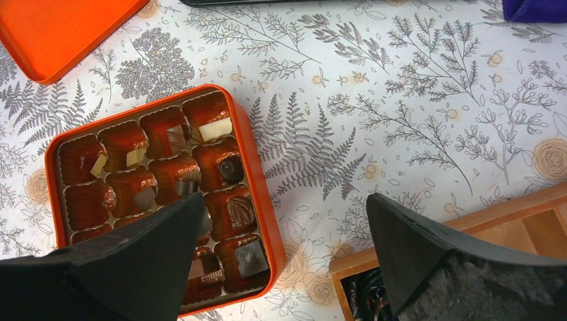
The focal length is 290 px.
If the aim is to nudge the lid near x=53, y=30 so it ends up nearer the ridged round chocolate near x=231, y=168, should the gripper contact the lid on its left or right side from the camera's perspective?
Left
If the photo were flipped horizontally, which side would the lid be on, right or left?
Right
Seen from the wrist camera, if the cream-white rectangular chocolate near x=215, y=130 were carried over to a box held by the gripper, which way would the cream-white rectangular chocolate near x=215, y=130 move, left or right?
Right
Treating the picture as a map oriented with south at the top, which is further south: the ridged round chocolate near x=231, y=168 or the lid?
The lid
